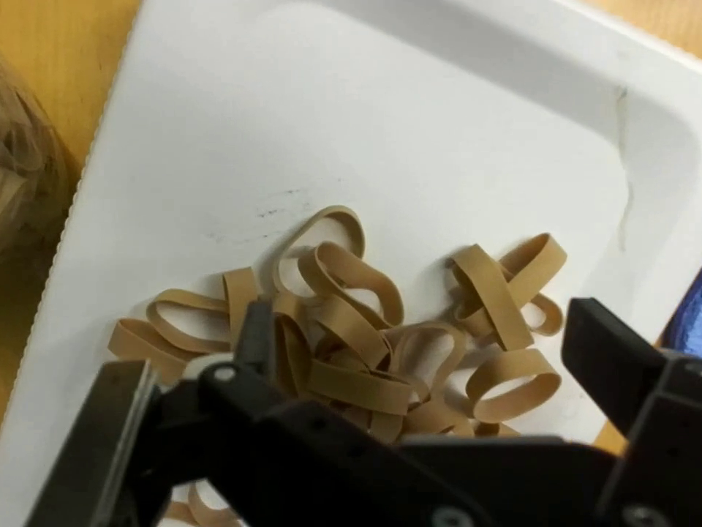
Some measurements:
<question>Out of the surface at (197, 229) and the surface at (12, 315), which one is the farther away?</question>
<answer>the surface at (12, 315)</answer>
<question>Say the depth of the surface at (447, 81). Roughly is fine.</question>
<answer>approx. 0.23 meters</answer>
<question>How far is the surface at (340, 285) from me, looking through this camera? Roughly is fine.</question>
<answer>approx. 0.24 meters</answer>
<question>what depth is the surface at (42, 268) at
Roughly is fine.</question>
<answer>approx. 0.40 meters</answer>
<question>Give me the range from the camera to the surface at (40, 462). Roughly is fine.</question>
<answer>approx. 0.26 meters</answer>
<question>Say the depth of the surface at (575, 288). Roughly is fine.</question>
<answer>approx. 0.26 meters</answer>
